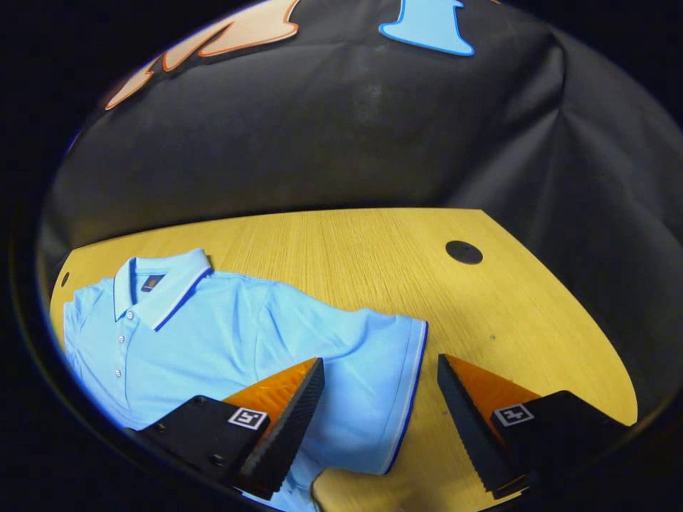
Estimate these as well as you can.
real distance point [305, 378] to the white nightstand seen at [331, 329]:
Not in this picture
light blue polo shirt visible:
Yes
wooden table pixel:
[368, 242]
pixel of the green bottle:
No green bottle in view
